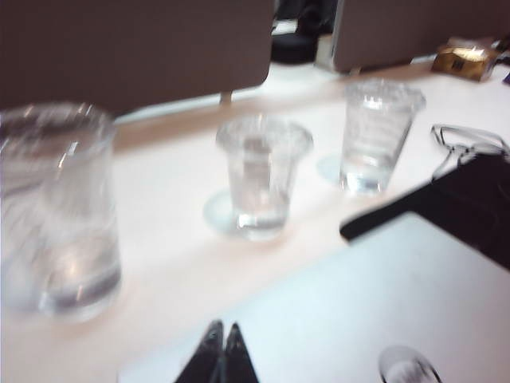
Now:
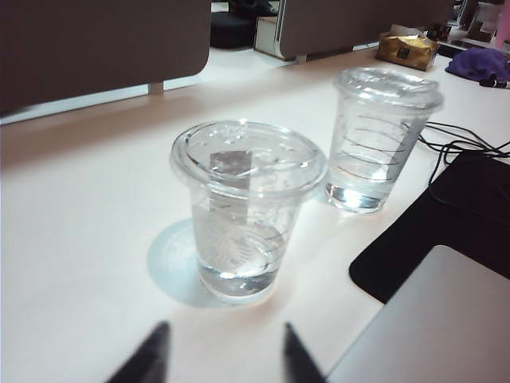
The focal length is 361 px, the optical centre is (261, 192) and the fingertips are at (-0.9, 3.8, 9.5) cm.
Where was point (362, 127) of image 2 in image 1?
[363, 125]
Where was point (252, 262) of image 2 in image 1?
[264, 209]
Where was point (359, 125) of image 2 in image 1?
[361, 124]
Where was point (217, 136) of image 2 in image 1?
[246, 127]
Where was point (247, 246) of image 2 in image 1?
[260, 196]
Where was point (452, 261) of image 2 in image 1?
[416, 226]
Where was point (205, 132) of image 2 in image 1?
[240, 124]
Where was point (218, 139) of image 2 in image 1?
[247, 129]
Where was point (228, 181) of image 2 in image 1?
[248, 149]
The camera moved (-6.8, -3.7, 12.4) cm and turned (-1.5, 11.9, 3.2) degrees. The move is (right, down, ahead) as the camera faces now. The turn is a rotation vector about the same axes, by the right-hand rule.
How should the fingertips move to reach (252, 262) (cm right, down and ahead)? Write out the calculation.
Match in image 1: (264, 209)
Lens distortion: small
Without the rotation = (264, 209) rotated by (1.5, -11.9, -3.2) degrees = (189, 202)
Shift in x = 189 - 252 = -63 px
Pixels from centre = 189 - 261 = -72 px
Depth = (focal length * move right - pixels from centre * move ahead) / shift = (361 * (-6.8) - (-72) * 12.4) / (-63) = (-2454.8 - (-892.8)) / (-63) = -1562 / (-63) = 24.8 cm
Right of the camera = (x - centre x) * depth / focal length = (252 - 261) * 24.8 / 361 = -0.6 cm
Down from the camera = (y - centre y) * depth / focal length = (262 - 192) * 24.8 / 361 = 4.8 cm
Offset = (right, down, depth) - fingertips = (-0.6, 4.8, 24.8) - (-0.9, 3.8, 9.5) = (0.3, 1.0, 15.3) cm
Between the fingers? no
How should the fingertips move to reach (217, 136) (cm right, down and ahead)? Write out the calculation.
Match in image 1: (246, 127)
Lens distortion: small
Without the rotation = (246, 127) rotated by (1.5, -11.9, -3.2) degrees = (165, 118)
Shift in x = 165 - 217 = -52 px
Pixels from centre = 165 - 261 = -96 px
Depth = (focal length * move right - pixels from centre * move ahead) / shift = (361 * (-6.8) - (-96) * 12.4) / (-52) = (-2454.8 - (-1190.4)) / (-52) = -1264.4 / (-52) = 24.3 cm
Right of the camera = (x - centre x) * depth / focal length = (217 - 261) * 24.3 / 361 = -3.0 cm
Down from the camera = (y - centre y) * depth / focal length = (136 - 192) * 24.3 / 361 = -3.8 cm
Offset = (right, down, depth) - fingertips = (-3.0, -3.8, 24.3) - (-0.9, 3.8, 9.5) = (-2.1, -7.6, 14.8) cm
Between the fingers? no
